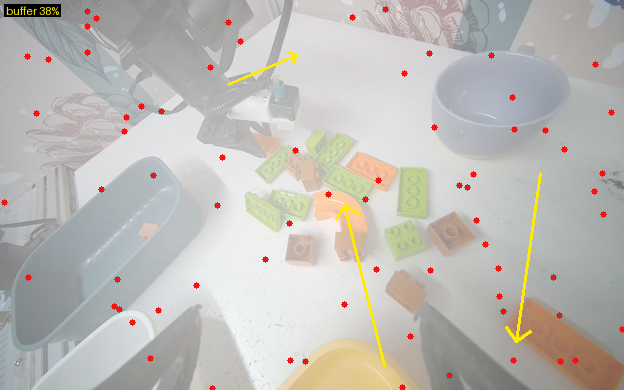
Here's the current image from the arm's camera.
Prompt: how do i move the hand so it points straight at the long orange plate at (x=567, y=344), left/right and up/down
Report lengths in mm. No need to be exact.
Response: 207 millimeters to the right and 95 millimeters down

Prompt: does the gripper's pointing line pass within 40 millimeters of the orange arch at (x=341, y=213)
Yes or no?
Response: no

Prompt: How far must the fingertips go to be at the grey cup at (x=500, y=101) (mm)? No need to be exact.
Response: 343 millimeters

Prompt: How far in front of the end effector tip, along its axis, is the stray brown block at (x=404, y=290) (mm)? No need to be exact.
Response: 83 millimeters

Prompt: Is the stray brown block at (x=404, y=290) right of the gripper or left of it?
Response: right

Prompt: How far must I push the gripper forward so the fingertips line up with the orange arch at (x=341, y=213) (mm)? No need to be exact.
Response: 179 millimeters

